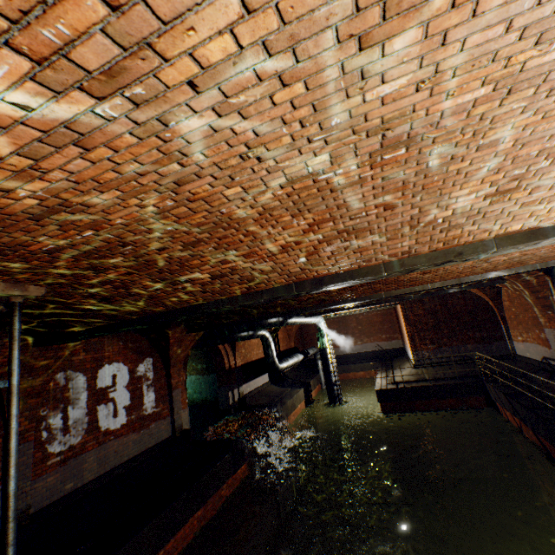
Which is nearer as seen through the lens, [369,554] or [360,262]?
[360,262]

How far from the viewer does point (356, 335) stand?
2731cm

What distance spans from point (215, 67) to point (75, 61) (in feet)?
1.43

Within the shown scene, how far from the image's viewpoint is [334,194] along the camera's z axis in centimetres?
224

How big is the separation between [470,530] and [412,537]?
227 centimetres

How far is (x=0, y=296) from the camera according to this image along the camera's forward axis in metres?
3.14

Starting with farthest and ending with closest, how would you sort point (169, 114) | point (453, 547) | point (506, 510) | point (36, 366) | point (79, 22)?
point (506, 510) > point (453, 547) > point (36, 366) > point (169, 114) > point (79, 22)

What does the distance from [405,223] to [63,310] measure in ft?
16.7

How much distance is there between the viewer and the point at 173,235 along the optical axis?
2543mm

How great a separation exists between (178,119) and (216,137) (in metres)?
0.22

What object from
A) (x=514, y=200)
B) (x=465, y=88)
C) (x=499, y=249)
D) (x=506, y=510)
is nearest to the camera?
(x=465, y=88)

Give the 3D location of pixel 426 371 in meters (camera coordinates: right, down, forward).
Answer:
(8.47, 5.36, 15.80)

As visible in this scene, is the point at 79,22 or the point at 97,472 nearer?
the point at 79,22

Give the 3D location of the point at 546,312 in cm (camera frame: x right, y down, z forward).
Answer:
(1047, 137, 1079)

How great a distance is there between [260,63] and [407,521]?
664 inches

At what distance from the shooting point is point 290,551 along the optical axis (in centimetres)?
1091

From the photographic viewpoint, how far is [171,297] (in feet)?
14.1

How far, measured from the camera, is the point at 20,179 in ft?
4.65

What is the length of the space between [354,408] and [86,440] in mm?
21879

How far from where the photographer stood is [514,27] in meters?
1.09

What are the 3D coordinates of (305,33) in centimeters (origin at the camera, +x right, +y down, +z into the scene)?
(10, -83, 94)

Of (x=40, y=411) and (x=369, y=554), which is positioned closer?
(x=40, y=411)

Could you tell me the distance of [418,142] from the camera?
175cm
